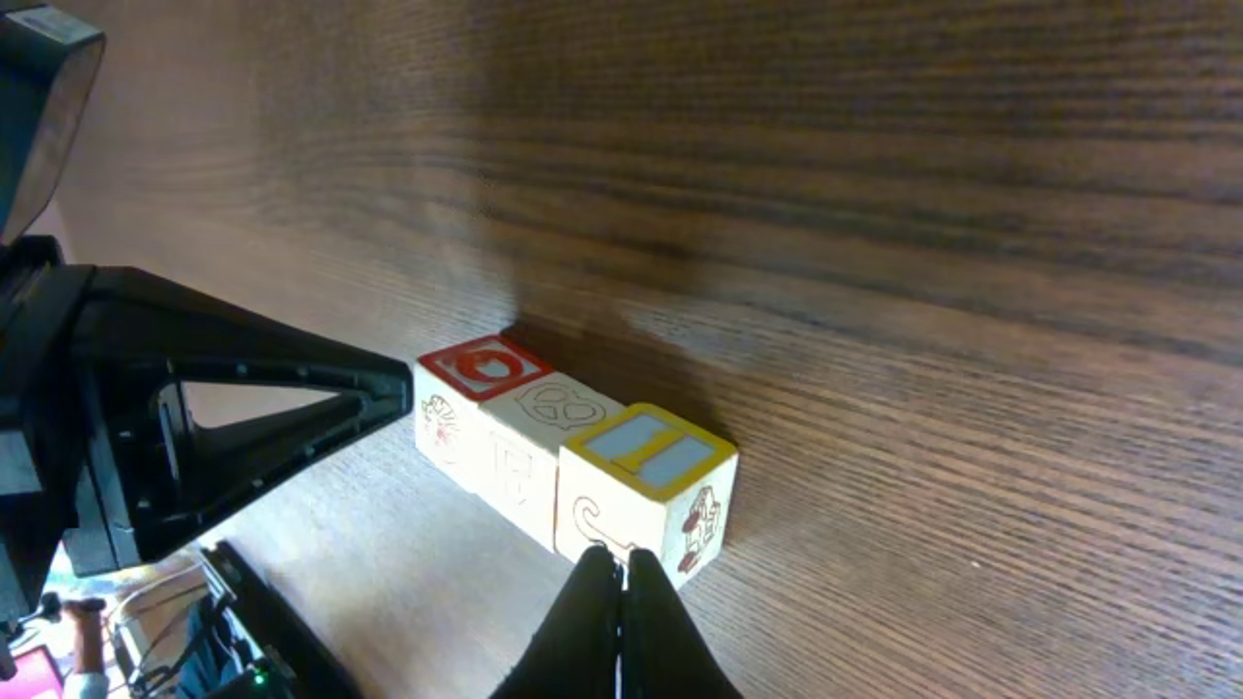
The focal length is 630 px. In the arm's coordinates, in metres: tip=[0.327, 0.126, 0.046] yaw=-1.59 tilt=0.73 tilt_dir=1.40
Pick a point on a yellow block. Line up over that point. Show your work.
Yellow block: pixel (651, 449)
Going straight down, the gripper lands at: (794, 446)
Gap right in the picture ≈ -0.027 m
Gap up in the picture ≈ -0.005 m
Picture right, in the arm's axes = (cos(yaw), sin(yaw)) = (cos(-1.59), sin(-1.59)) = (-0.019, -1.000)
Picture up, in the arm's axes = (-sin(yaw), cos(yaw)) = (1.000, -0.019)
Move = gap right × picture right + gap up × picture up = -0.027 × (-0.019, -1.000) + (-0.005) × (1.000, -0.019) = (-0.004, 0.027) m
Target = tip + move = (0.327, 0.126) + (-0.004, 0.027) = (0.323, 0.153) m
Length of the move = √((-0.004)² + 0.027²) = 0.027 m
Lined up before moving (within 0.02 m)? 0.027 ≥ 0.02, so no
